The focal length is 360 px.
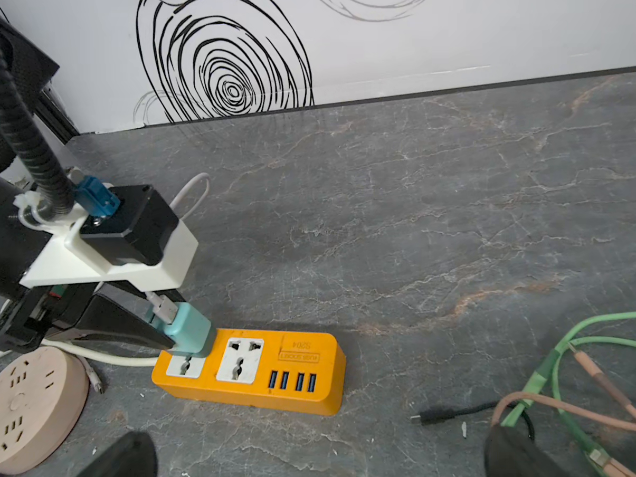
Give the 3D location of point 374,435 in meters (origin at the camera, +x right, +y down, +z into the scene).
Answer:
(0.040, 0.132, 0.250)

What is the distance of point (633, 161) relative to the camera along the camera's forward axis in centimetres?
32.5

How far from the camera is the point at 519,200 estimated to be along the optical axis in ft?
1.10

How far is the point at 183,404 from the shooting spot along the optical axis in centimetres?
30.7

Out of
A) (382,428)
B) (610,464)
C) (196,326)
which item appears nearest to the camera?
(610,464)

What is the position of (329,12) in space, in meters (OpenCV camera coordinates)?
(0.016, -0.287, 0.485)

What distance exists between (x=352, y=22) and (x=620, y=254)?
402 millimetres

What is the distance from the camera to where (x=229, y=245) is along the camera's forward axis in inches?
16.22

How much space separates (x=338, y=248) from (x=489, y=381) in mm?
174

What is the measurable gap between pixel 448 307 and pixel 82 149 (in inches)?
28.52

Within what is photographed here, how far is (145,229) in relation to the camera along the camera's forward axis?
0.542ft

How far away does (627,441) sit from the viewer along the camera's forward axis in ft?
0.69

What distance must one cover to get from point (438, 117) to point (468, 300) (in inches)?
9.59

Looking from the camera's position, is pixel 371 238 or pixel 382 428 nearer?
pixel 382 428

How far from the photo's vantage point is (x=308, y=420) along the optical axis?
0.27m

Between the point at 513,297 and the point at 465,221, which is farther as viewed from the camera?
the point at 465,221

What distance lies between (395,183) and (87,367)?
0.36m

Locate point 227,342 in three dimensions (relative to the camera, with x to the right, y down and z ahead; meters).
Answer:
(-0.076, 0.082, 0.296)

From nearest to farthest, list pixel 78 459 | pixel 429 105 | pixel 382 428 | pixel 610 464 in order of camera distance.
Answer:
pixel 610 464
pixel 382 428
pixel 78 459
pixel 429 105

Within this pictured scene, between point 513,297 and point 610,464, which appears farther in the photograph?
point 513,297

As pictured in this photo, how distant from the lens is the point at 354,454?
247 mm

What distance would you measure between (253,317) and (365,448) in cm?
15.0

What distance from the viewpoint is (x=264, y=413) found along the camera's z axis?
0.28m
